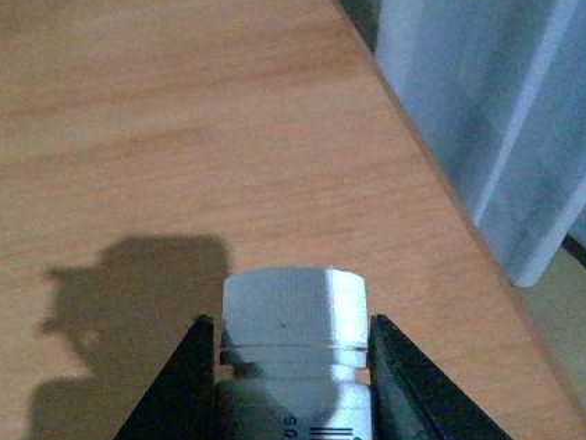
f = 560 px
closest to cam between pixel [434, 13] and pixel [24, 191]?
Pixel [24, 191]

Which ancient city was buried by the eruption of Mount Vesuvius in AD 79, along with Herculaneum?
Pompeii was buried along with Herculaneum.

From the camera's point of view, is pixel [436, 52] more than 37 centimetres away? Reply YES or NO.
YES

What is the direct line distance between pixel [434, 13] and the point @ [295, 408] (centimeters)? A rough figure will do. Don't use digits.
Forty-six centimetres

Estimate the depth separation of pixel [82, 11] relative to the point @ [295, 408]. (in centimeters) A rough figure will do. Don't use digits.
Twenty-four centimetres

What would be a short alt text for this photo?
Gripper holding a pale, rounded object

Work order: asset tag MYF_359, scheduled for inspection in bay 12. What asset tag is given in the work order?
The asset tag is MYF_359.

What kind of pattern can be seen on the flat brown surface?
Wood grain

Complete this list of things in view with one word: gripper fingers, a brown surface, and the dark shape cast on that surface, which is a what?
Shadow

